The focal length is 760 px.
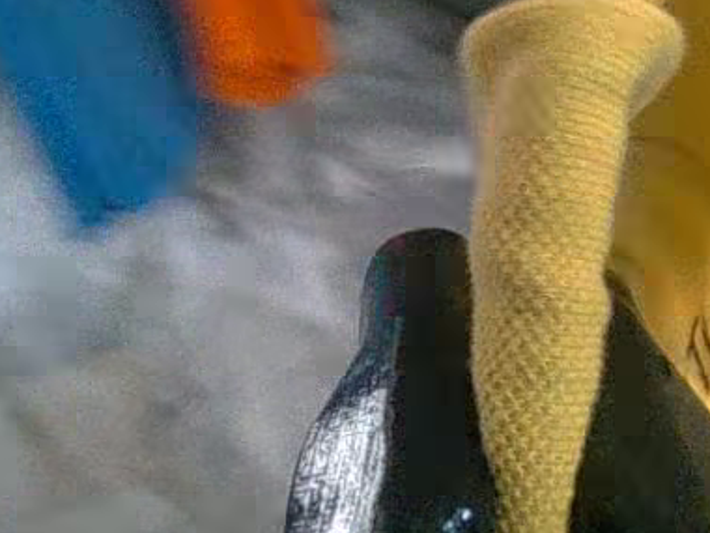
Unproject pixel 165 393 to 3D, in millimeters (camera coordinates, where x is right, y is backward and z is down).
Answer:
(-221, -931, 149)

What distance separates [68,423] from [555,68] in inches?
37.75

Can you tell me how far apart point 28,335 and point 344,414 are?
103.7 cm

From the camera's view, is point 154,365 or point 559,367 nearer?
point 559,367

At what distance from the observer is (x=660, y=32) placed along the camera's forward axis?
6.2 centimetres

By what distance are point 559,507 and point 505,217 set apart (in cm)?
2.2

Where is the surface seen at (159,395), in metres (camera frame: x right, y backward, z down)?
(-0.228, -0.931, 0.151)

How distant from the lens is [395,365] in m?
0.06

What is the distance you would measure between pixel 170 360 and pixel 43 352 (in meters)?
0.17

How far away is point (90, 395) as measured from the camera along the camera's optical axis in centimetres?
94.6

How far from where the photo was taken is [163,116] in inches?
34.19

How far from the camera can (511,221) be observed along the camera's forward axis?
0.191 feet

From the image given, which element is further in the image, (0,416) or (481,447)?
(0,416)

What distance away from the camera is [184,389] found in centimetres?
93.0

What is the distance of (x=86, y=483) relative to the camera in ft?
2.92

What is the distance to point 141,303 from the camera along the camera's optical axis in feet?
3.35

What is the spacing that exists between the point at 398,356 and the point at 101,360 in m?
0.97

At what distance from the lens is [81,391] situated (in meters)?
0.95

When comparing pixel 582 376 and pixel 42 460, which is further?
pixel 42 460

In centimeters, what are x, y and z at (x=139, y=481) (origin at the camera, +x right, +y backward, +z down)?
(-23.6, -88.0, 23.7)
